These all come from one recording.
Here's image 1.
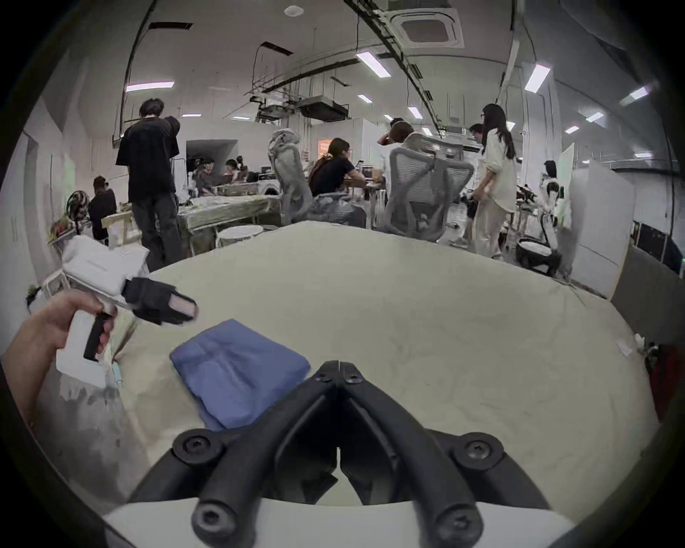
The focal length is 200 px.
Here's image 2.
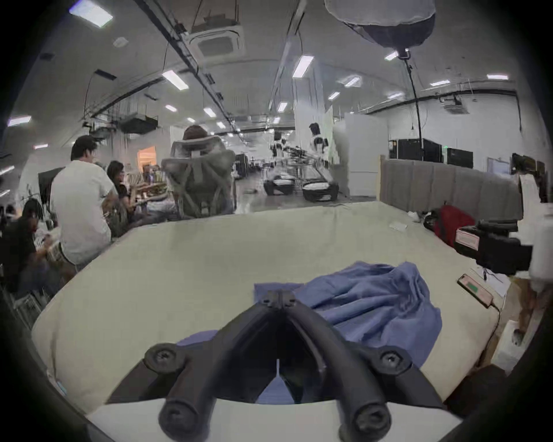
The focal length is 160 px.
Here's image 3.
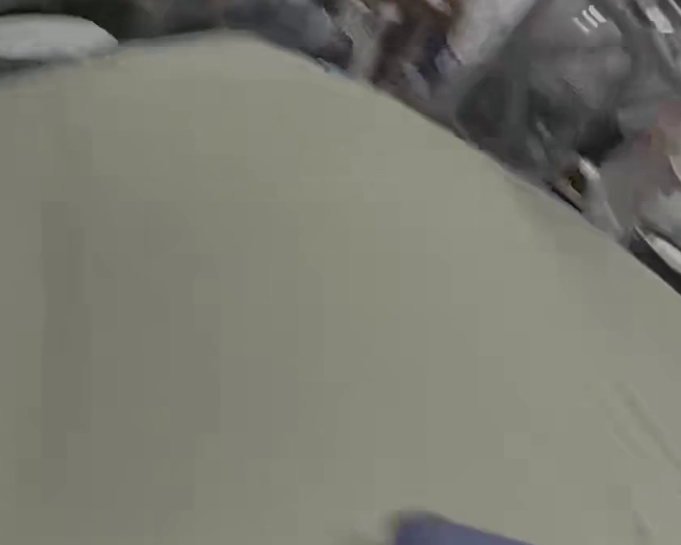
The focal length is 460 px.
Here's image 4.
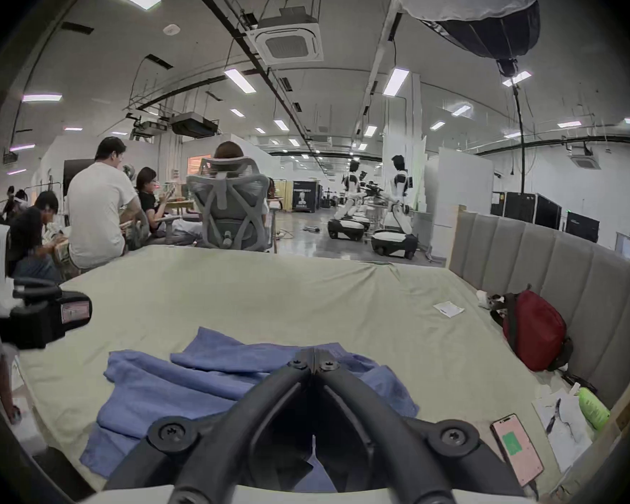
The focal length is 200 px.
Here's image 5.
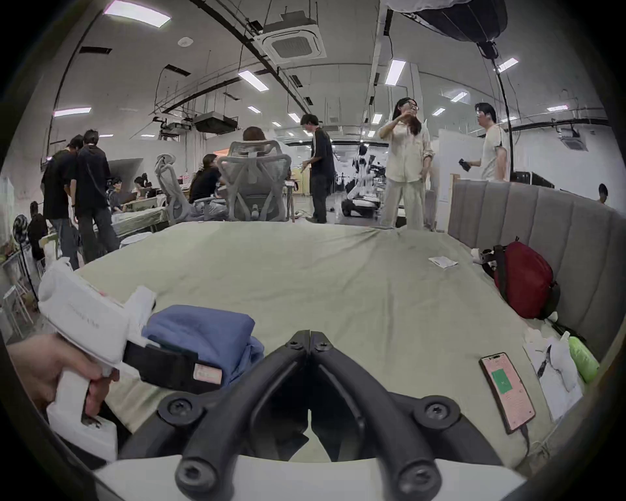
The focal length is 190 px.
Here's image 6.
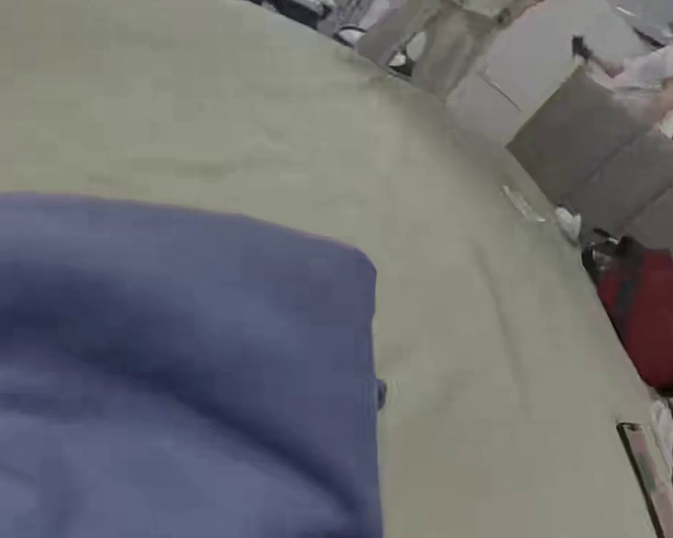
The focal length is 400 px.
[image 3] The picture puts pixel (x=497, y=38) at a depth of 90.4cm.
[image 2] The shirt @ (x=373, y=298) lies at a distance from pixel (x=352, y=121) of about 334.7cm.
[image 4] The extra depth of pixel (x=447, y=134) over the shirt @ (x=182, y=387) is 537.0cm.
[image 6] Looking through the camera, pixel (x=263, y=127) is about 32.9cm away.
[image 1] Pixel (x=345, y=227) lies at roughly 112.1cm from the camera.
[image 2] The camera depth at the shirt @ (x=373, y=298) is 29.1cm.
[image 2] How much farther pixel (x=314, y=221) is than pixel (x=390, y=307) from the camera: 59.0cm.
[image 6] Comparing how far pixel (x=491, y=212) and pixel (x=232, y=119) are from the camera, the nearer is pixel (x=232, y=119).
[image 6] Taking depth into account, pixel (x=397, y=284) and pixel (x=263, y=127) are 17.4cm apart.
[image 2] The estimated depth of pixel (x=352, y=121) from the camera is 257.5cm.
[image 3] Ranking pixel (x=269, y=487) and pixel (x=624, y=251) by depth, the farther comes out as pixel (x=624, y=251).
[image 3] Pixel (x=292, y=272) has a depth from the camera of 33.5cm.
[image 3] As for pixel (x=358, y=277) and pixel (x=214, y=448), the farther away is pixel (x=358, y=277).
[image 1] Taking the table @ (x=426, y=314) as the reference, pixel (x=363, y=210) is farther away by 126.1cm.
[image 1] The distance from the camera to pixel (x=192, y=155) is 475.0cm.
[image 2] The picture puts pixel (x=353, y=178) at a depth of 299.9cm.
